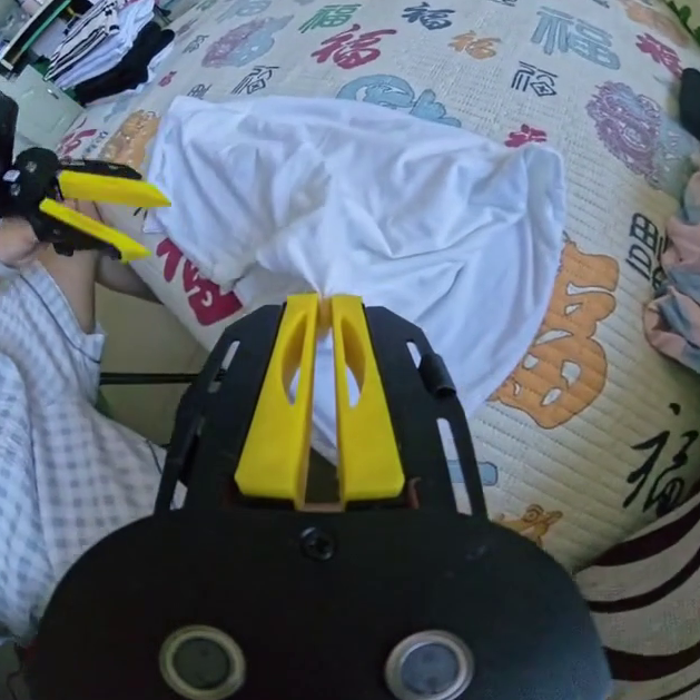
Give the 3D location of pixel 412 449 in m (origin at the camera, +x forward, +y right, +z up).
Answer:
(0.071, 0.014, -0.023)

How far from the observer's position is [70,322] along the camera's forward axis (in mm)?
346

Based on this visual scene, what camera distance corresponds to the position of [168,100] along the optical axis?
411mm

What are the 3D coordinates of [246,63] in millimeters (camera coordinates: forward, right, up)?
(374, -172, 486)

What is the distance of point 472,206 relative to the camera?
0.821ft

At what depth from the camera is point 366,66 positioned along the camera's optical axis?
31.6cm

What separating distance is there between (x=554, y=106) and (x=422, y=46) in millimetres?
204

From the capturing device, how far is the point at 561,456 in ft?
0.78

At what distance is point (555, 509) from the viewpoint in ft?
0.76

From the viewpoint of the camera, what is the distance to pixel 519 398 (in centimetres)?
25.1

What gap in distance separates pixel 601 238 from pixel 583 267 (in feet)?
0.14

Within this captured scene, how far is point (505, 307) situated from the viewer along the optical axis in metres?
0.26

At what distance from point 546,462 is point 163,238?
0.51 m

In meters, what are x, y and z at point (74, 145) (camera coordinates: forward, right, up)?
(0.478, -0.696, 0.493)

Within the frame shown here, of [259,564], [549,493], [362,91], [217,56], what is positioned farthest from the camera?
[217,56]

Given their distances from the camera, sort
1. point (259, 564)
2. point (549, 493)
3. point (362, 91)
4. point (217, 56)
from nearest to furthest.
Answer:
1. point (259, 564)
2. point (549, 493)
3. point (362, 91)
4. point (217, 56)

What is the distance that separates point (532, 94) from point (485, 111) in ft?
0.25

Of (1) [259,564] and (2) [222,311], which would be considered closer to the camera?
(1) [259,564]

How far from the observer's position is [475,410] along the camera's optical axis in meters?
0.26

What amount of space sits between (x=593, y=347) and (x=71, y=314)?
2.130 ft

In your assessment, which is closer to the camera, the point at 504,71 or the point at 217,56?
the point at 504,71

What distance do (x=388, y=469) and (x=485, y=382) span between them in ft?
0.71

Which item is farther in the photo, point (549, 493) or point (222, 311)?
point (222, 311)
